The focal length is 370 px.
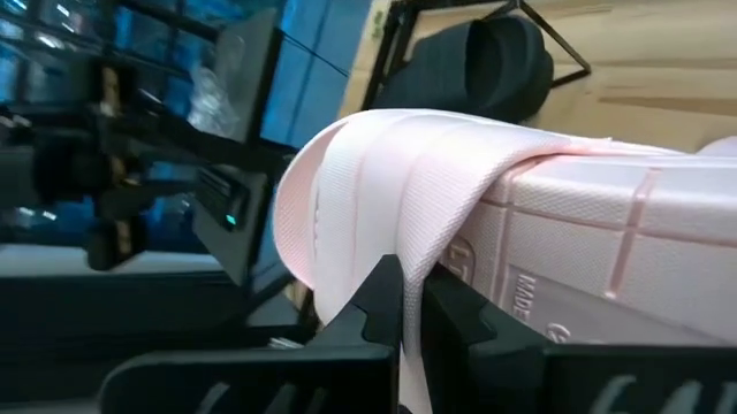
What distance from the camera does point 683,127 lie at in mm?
390

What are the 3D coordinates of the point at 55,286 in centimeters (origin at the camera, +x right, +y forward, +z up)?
(-232.2, 268.8, -57.0)

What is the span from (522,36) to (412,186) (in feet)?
0.88

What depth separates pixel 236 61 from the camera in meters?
1.17

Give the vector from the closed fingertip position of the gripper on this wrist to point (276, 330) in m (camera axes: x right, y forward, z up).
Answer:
(-0.222, 0.690, -0.243)

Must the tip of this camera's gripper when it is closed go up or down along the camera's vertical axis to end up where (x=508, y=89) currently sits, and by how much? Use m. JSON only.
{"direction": "up", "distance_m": 0.118}

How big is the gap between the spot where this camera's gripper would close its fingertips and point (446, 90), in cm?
26.5

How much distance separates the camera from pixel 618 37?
1.481 ft

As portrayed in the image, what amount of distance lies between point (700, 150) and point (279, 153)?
2.000 ft

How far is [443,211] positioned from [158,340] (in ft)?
2.36

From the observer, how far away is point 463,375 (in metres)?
0.06

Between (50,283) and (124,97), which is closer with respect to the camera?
(124,97)

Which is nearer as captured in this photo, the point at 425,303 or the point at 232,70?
the point at 425,303

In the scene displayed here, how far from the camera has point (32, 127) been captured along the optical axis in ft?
1.00

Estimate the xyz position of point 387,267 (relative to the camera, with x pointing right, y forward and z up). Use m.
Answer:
(0.003, 0.094, -0.015)

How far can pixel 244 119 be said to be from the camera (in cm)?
105.2

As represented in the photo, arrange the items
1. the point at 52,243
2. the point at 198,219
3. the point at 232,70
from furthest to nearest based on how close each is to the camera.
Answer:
the point at 52,243, the point at 198,219, the point at 232,70

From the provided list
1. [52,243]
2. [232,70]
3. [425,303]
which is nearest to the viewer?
[425,303]

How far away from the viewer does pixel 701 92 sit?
0.38 metres

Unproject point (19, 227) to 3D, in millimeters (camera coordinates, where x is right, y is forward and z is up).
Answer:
(-2769, 2878, -145)

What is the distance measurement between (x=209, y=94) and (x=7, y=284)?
254.1cm

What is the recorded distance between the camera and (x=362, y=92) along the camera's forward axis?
84.2cm

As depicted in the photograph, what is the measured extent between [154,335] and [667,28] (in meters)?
0.86

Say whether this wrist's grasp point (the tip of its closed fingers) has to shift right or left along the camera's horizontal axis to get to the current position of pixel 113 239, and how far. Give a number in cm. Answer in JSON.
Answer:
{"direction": "left", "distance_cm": 25.9}

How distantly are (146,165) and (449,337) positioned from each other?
383 millimetres

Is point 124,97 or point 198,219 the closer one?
point 124,97

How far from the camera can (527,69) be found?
302mm
